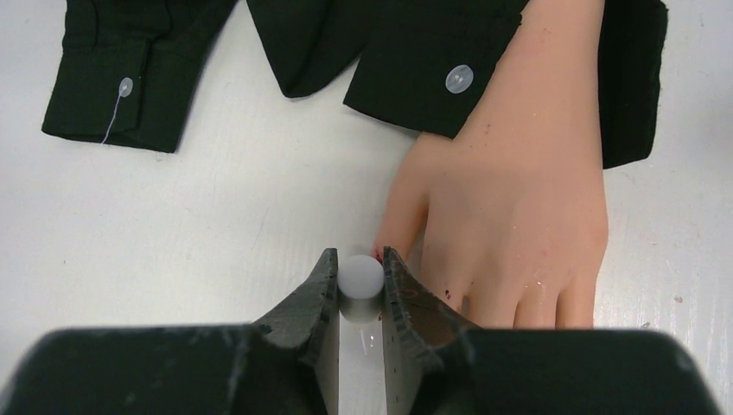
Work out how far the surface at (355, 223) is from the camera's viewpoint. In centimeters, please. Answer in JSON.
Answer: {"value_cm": 18.4}
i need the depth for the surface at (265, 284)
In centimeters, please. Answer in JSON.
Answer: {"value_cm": 18.9}
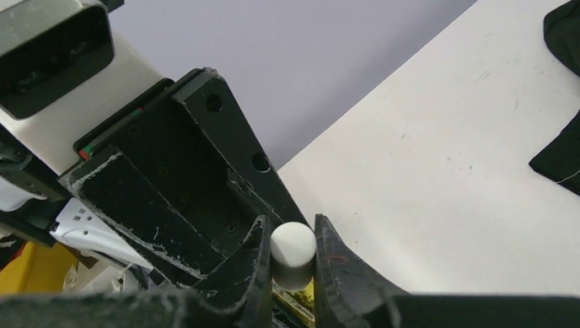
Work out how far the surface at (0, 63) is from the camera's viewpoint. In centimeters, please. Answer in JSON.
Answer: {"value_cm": 10.0}
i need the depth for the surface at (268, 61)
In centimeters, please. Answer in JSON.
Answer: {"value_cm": 67.6}
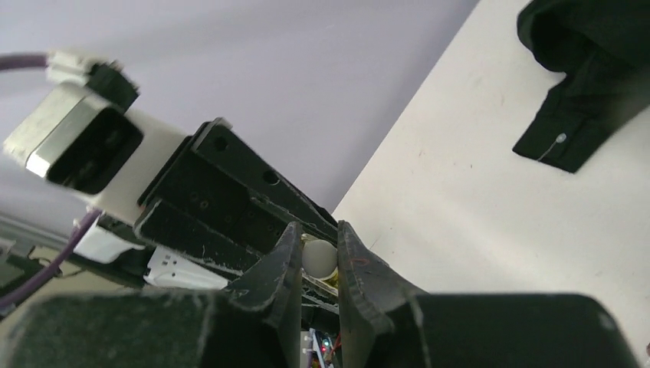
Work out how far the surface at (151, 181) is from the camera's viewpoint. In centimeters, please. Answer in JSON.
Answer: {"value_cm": 17.9}
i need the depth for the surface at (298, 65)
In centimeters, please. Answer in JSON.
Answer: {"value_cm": 70.5}
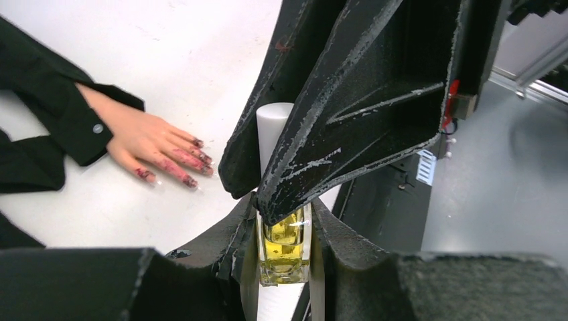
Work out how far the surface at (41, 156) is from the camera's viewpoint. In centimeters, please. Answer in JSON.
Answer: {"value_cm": 38.4}
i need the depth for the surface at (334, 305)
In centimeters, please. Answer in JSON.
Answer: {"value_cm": 6.9}
